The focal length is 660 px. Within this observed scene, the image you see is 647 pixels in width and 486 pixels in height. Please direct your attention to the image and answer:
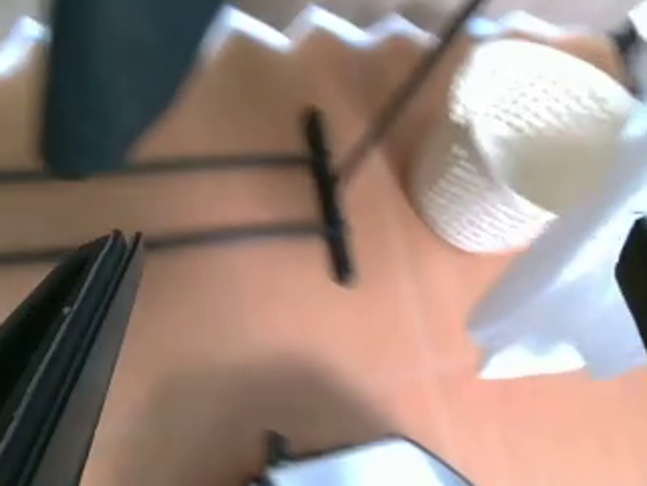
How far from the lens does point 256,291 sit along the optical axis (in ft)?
4.201

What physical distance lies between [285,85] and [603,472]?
108.1 centimetres

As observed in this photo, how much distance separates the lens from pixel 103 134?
569 mm

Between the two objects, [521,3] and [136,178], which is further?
[521,3]

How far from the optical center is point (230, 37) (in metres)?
1.457

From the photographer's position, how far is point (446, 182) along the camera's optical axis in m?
1.284

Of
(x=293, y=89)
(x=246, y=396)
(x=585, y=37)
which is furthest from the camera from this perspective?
(x=585, y=37)

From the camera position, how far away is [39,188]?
48.19 inches

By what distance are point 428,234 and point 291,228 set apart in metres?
0.308

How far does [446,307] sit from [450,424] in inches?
9.57

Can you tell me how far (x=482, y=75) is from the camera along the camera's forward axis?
1.339 meters

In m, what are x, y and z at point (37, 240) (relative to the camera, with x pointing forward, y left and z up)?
(1.193, 0.517, 0.003)

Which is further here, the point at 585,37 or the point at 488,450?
the point at 585,37

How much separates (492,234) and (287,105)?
516 mm

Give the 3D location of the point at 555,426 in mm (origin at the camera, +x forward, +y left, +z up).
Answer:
(1373, -492, -390)

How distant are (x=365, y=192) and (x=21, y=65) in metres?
0.726

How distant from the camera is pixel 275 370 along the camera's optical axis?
1.241 metres

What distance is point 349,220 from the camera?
4.556 ft

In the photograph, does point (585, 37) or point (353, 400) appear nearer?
point (353, 400)

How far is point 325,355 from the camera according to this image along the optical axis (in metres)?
1.277

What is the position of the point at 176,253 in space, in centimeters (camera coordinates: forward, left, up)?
(126.1, 28.1, -2.0)

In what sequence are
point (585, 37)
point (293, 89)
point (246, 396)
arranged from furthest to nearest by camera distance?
point (585, 37) > point (293, 89) > point (246, 396)
